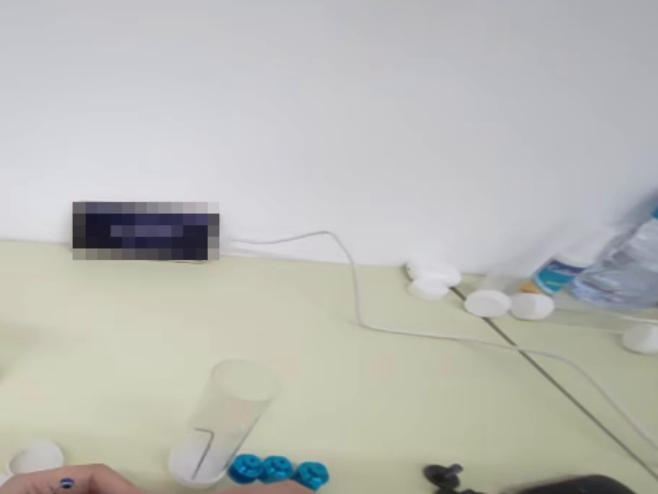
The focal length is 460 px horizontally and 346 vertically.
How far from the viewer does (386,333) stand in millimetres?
486

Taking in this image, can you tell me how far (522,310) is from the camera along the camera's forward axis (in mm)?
584

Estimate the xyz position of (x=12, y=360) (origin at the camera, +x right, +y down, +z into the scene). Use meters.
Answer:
(-0.218, 0.110, 0.278)

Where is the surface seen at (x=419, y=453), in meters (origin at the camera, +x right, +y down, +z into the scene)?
(0.060, 0.188, 0.357)

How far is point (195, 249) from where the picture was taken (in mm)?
488

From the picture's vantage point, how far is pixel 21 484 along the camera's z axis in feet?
0.547

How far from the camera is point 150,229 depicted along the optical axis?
0.477m

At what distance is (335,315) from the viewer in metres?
0.483

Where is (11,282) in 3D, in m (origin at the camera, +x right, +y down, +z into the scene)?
(-0.276, 0.037, 0.357)

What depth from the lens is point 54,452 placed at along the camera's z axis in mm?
229

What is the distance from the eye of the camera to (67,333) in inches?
12.73

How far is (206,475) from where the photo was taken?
0.258 m
